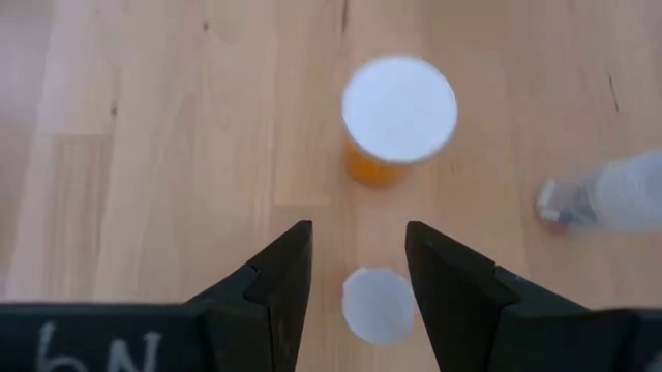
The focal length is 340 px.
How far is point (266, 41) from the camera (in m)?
0.21
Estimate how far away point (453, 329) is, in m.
0.08
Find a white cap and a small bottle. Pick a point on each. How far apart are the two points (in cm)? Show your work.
White cap: at (398, 97), depth ~ 13.0 cm
Small bottle: at (607, 200), depth ~ 14.1 cm
Difference in the image plane ~ 10.0 cm
Depth difference = 14.1 - 13.0 = 1.1 cm
Straight-line distance = sqrt(difference in the image plane**2 + depth difference**2) = sqrt(10.0**2 + 1.1**2) = 10.1 cm
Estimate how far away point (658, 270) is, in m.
0.18
